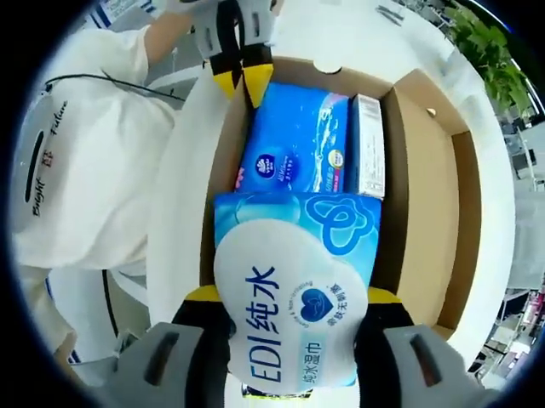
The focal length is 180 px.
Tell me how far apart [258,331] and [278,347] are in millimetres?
13

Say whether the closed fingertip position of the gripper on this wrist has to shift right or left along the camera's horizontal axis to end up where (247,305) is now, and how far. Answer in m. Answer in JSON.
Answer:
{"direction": "left", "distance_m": 0.029}

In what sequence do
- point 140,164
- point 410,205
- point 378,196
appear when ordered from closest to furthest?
point 410,205 < point 378,196 < point 140,164

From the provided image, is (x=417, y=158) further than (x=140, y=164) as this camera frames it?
No

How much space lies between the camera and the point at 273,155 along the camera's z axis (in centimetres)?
14.9

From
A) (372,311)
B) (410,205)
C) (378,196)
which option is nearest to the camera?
(372,311)

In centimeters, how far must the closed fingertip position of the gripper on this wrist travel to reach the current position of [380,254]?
8.1

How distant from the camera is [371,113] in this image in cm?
15.5

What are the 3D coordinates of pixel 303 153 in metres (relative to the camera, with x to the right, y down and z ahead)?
(0.014, -0.047, 0.151)

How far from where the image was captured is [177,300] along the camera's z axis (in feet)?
0.624

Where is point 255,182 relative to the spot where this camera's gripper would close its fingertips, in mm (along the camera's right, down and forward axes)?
(-37, -76, 20)

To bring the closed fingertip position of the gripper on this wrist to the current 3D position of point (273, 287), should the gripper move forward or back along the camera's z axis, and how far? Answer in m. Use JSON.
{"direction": "back", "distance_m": 0.057}

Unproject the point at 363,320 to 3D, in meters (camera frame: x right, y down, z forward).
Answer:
(0.035, 0.052, 0.064)

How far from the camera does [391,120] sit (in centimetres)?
14.5

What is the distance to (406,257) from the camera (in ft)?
0.391

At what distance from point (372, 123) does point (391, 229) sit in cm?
10.6

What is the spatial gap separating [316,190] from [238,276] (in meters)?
0.099

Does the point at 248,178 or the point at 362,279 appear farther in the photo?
the point at 248,178

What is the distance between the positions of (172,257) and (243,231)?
7.34 inches

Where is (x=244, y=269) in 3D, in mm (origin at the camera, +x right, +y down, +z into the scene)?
(-19, 27, 74)

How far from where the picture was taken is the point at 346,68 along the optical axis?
13.2cm

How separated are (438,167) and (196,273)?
32.0cm

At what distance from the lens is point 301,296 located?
0.068 metres

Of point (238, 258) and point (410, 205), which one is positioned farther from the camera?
point (410, 205)

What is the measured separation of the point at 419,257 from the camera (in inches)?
5.02

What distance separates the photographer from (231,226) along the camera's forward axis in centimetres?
9.4

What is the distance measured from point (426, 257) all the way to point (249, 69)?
0.242 m
